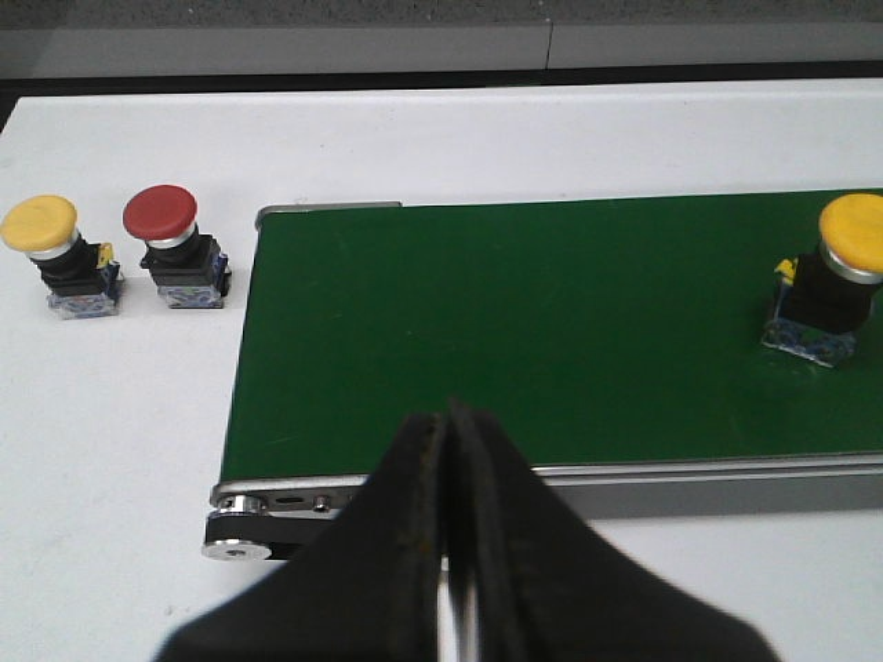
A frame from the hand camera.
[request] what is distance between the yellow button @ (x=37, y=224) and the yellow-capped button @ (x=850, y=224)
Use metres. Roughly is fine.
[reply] Close to 0.39 metres.
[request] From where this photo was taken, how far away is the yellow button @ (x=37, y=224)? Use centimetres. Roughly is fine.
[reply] Around 36 centimetres.
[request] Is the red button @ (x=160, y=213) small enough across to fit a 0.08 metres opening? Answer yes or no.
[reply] Yes.
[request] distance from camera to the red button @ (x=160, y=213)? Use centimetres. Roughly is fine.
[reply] The camera is 36 centimetres from the red button @ (x=160, y=213).
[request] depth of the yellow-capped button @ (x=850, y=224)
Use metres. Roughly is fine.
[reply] Maybe 0.28 metres.
